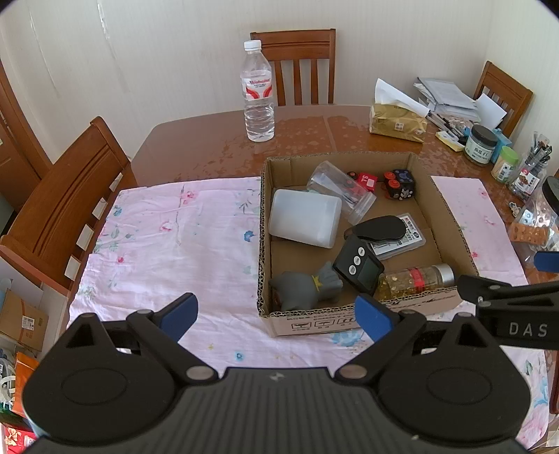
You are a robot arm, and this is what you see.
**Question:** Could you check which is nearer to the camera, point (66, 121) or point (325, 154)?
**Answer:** Point (325, 154).

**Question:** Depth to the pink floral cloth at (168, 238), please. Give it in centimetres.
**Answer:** 39.3 cm.

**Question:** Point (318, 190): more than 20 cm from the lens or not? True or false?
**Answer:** True.

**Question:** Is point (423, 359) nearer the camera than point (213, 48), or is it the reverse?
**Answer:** Point (423, 359).

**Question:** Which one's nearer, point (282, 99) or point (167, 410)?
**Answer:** Point (167, 410).

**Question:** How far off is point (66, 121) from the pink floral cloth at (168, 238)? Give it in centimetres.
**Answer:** 162.8 cm.

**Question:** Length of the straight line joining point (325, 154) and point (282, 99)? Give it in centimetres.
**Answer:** 94.5 cm.

